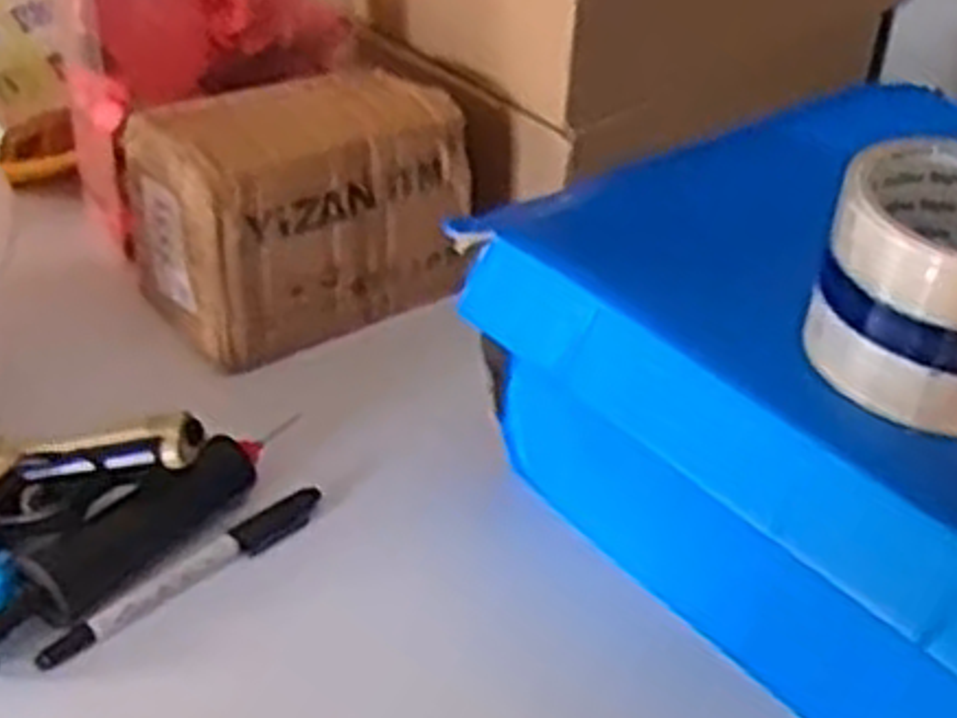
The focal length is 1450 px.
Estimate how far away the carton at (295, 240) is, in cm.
70.2
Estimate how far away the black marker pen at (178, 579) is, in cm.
57.7
